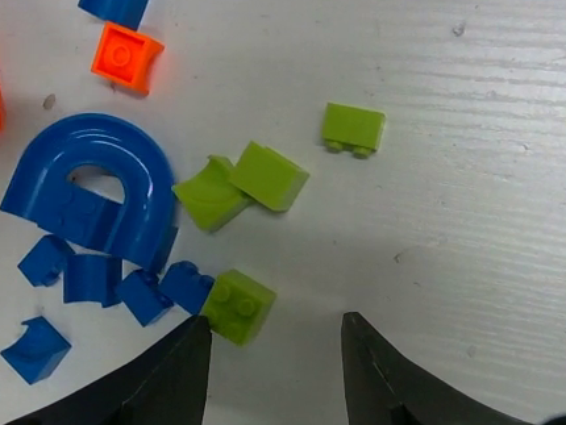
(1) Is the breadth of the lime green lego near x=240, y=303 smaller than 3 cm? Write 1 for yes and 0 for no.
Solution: 1
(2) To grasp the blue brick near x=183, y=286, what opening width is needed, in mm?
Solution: It measures about 15 mm.
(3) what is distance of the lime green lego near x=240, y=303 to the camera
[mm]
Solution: Maybe 151 mm.
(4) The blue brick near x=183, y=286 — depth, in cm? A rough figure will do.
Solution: 16 cm from the camera.
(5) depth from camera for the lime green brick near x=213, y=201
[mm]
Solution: Around 149 mm.
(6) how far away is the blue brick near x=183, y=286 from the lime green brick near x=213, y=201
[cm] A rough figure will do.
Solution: 3 cm
